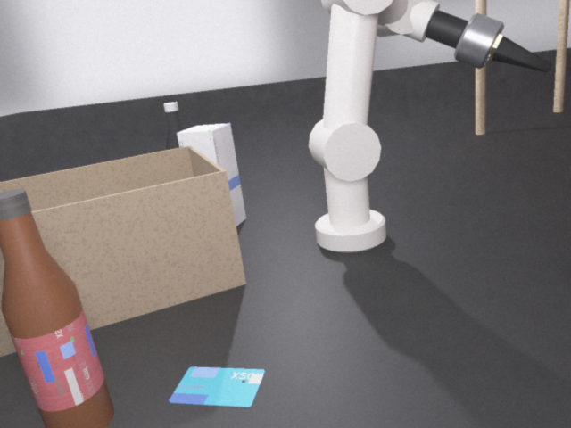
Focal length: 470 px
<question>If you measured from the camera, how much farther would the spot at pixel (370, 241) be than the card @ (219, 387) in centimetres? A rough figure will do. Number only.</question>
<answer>26</answer>
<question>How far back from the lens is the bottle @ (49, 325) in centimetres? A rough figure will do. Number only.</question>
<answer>39</answer>
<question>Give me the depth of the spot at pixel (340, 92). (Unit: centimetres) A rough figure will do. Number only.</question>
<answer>69</answer>
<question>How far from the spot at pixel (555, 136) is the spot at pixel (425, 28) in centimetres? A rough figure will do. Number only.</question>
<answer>69</answer>
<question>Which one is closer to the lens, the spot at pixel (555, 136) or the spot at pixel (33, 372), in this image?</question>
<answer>spot at pixel (33, 372)</answer>
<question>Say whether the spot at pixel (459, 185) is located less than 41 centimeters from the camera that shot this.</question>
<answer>No.</answer>
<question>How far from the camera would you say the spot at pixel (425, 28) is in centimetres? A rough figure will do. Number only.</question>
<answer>79</answer>
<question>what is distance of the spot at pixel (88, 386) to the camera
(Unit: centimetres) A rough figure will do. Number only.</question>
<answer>42</answer>
